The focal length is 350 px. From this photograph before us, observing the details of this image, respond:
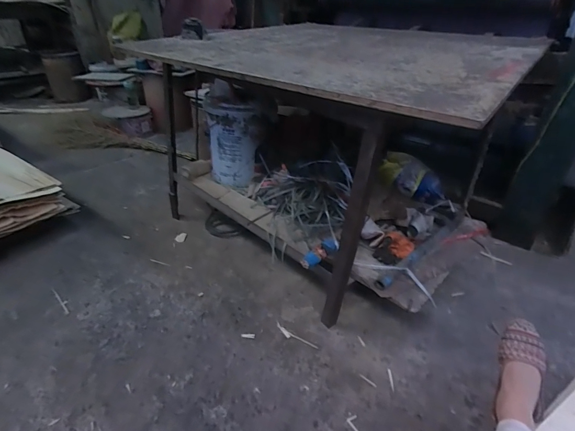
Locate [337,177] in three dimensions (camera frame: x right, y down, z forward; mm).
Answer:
(216, -166, 1504)

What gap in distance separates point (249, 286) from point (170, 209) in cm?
77.9

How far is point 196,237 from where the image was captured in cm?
169.9

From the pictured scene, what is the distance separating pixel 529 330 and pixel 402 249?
1.618 ft

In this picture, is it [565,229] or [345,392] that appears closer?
[345,392]

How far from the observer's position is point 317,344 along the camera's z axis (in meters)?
1.16

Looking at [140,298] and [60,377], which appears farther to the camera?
[140,298]

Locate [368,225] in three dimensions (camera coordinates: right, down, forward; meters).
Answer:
(0.280, 0.034, 1.214)

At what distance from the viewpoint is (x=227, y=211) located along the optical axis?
1.45 metres

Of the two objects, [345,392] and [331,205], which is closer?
[345,392]

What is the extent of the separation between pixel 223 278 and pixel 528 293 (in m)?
1.24

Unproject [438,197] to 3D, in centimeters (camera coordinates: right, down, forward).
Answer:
(66.2, -7.7, 153.5)

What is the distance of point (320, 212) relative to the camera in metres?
1.30

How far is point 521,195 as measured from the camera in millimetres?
1636

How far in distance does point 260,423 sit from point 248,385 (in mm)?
112

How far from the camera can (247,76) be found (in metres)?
0.92

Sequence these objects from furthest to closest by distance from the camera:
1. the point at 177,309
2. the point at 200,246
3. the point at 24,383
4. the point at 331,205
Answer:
1. the point at 200,246
2. the point at 331,205
3. the point at 177,309
4. the point at 24,383

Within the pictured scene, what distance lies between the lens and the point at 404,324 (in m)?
1.24

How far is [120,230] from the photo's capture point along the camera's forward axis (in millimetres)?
1629

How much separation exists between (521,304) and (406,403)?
0.71 metres

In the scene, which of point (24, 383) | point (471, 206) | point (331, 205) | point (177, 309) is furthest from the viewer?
point (471, 206)

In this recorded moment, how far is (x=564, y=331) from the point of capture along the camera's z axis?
1.27 metres

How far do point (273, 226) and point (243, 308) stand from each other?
323mm
